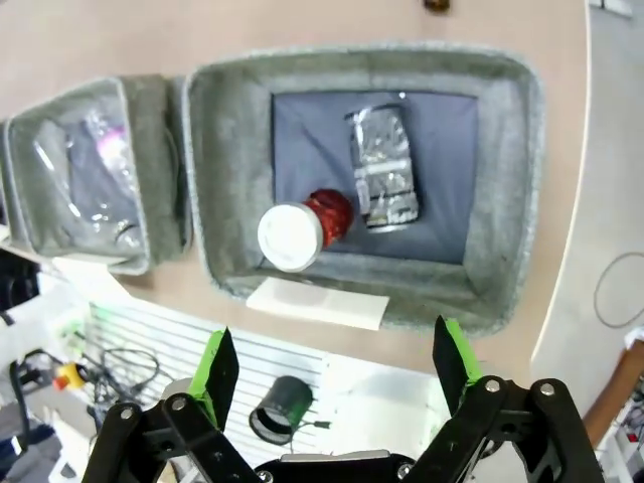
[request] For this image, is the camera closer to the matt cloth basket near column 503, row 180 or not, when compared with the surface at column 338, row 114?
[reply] yes
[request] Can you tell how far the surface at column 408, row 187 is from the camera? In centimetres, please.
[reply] 33.2 centimetres
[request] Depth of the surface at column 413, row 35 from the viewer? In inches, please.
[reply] 12.3 inches
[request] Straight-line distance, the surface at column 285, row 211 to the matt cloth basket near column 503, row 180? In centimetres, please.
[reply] 19.3 centimetres
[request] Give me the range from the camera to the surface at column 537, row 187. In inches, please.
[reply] 9.0 inches
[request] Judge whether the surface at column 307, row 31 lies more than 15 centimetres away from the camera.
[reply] yes
